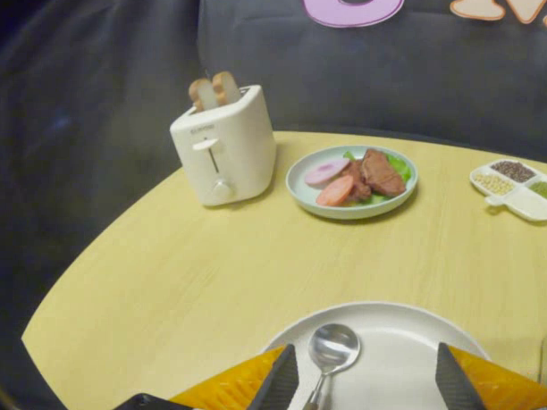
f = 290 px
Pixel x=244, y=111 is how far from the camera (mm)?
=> ~435 mm.
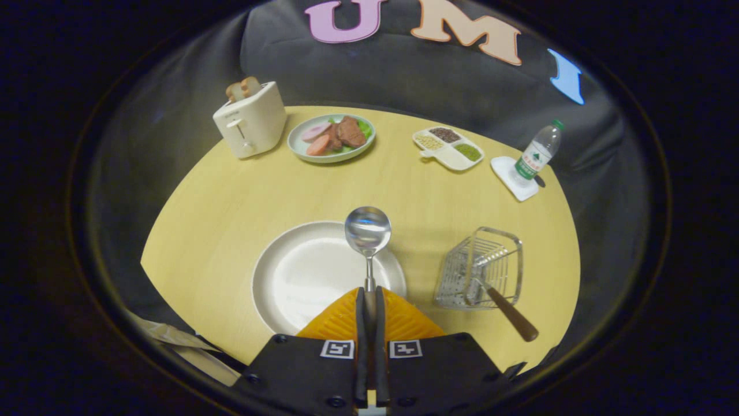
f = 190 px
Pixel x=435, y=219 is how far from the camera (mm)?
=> ~322 mm.
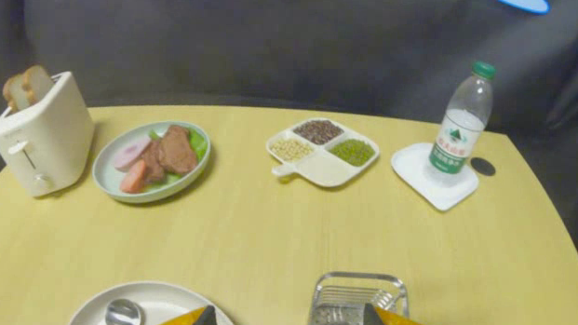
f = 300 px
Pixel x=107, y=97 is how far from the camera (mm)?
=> ~787 mm.
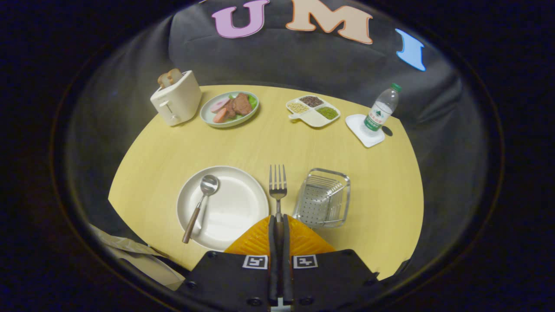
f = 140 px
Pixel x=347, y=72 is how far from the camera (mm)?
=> ~458 mm.
